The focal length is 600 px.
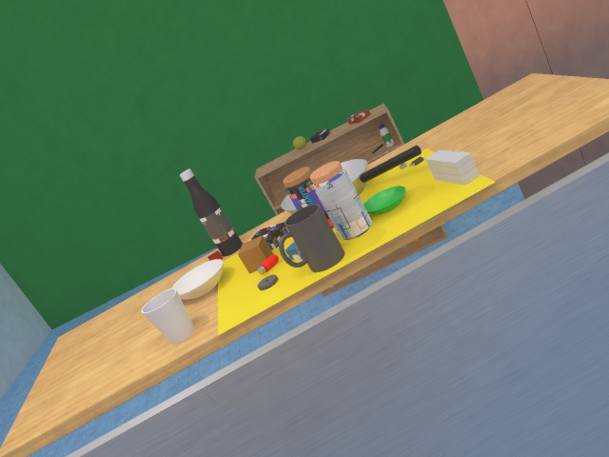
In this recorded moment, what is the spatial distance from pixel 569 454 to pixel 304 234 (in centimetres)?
56.0

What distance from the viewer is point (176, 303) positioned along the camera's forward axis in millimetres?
1179

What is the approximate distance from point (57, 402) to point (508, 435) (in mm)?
879

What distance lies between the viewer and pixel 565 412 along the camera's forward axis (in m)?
0.866

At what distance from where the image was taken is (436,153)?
4.122 feet

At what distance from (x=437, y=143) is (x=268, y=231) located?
0.470m

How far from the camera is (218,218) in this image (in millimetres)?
1490

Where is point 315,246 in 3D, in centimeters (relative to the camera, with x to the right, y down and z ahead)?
(2.1, 3.3, 113.3)

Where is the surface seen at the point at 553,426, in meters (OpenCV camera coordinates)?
(0.360, 0.286, 0.869)

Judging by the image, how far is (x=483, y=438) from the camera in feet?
2.809

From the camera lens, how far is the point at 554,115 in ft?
4.166

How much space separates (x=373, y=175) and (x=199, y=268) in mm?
464

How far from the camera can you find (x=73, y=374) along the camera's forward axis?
4.353 ft

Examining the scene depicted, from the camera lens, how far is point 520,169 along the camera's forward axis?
1138 millimetres

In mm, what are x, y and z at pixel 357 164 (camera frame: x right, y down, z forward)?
(135, -164, 1539)

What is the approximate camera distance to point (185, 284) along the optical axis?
1421mm

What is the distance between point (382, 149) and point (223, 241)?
160.1cm
